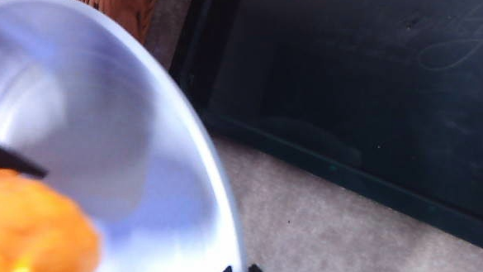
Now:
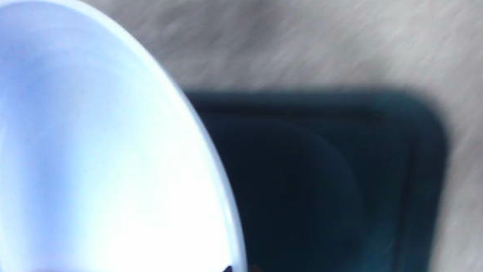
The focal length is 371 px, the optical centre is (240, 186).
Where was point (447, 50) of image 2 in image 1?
out of view
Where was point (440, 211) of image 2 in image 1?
out of view
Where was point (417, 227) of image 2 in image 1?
out of view
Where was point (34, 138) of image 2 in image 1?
out of view
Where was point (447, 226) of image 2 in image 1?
out of view
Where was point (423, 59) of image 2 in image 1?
out of view
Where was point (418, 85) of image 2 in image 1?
out of view
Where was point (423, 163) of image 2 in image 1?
out of view
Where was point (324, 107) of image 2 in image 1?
out of view
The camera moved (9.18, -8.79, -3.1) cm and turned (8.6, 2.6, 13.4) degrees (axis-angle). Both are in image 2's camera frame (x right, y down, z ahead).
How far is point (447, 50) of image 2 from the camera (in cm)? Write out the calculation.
Match in image 1: out of view, so can't triangulate
Depth by eye ≈ 16.1 cm
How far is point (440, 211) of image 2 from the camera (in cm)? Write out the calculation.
Match in image 1: out of view, so can't triangulate
Depth by eye ≈ 15.8 cm
